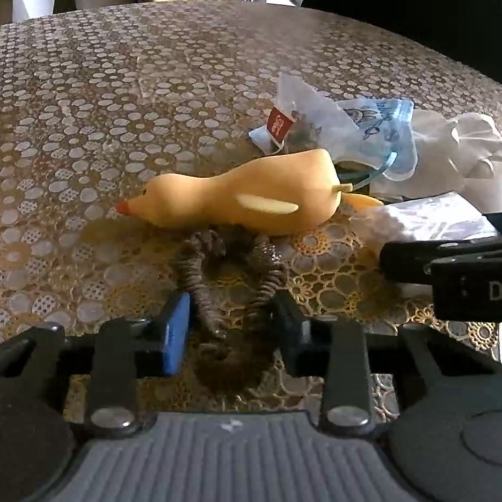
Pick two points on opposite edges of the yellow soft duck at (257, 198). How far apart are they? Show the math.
Actual span ≈ 10.8 cm
Opposite edges: (137, 217), (350, 184)
Span in the image = √((350 − 137)² + (217 − 184)²) = 216 px
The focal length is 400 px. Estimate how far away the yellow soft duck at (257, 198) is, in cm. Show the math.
Distance = focal length × actual span / span in the image = 400 × 10.8 / 216 = 20.0 cm
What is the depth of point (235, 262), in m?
0.191
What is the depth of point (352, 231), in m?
0.215
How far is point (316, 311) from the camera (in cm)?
17.5
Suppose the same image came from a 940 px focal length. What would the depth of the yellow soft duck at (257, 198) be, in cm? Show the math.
Distance = focal length × actual span / span in the image = 940 × 10.8 / 216 = 47.0 cm
